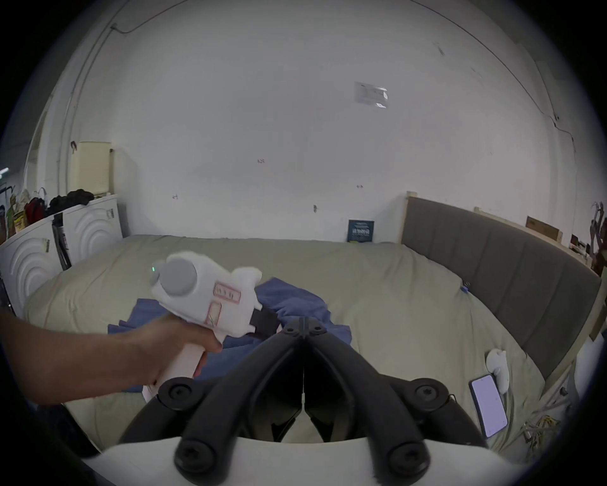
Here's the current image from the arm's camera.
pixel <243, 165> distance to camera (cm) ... 99.9
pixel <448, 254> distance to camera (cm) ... 61.8
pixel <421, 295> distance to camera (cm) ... 50.6
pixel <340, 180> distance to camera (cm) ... 104.5
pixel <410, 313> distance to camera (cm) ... 44.1
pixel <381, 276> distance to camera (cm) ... 64.3
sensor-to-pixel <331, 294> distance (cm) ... 54.7
